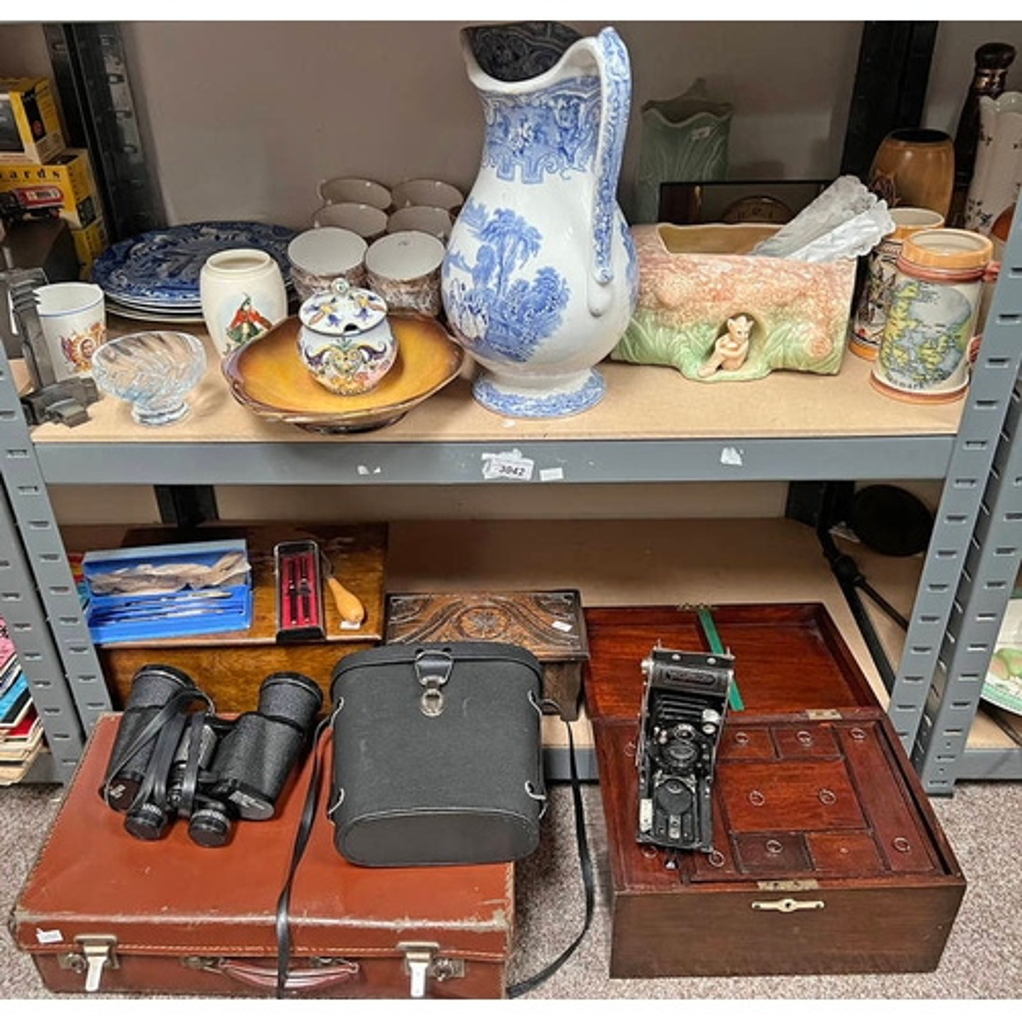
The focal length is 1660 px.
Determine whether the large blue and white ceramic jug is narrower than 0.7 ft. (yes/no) yes
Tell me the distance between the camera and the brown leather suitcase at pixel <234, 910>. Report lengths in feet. 5.2 ft
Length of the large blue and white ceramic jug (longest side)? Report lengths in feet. 1.2 ft
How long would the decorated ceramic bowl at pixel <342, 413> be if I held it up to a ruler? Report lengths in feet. 0.7 ft
